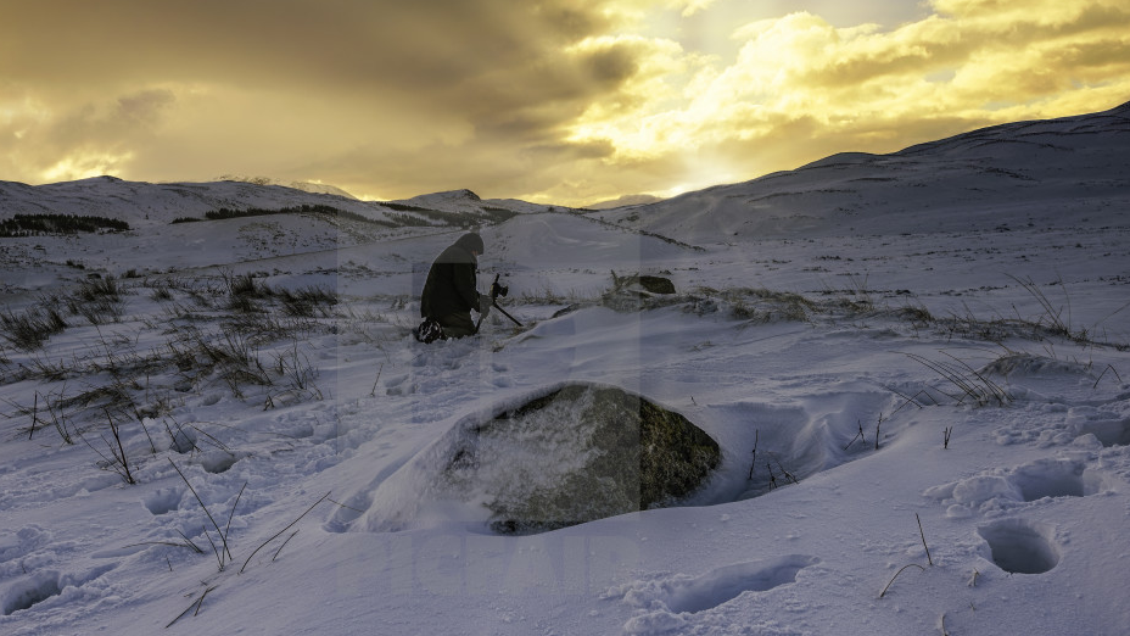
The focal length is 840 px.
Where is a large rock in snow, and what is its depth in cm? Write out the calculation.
Position in the image: (579, 459)
Opposite edges: (445, 472), (716, 445)
Size in pixels = √((716 − 445)² + (472 − 445)²) = 272 px
Real size ≈ 85.6 cm
Distance from the camera = focal length × real size ÷ size in pixels = 840 × 85.6 ÷ 272 = 264.4 cm
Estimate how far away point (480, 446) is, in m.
2.727
